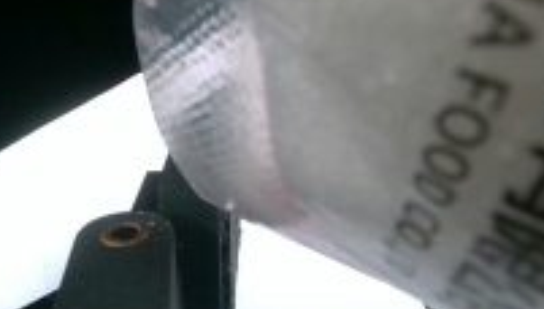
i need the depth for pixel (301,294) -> approx. 10.5in
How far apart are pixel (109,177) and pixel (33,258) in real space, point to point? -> approx. 2.4in
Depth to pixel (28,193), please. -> approx. 14.3in
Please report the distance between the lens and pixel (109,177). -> approx. 13.9in
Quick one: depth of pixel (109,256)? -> approx. 3.1in
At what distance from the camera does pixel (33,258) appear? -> approx. 12.8in
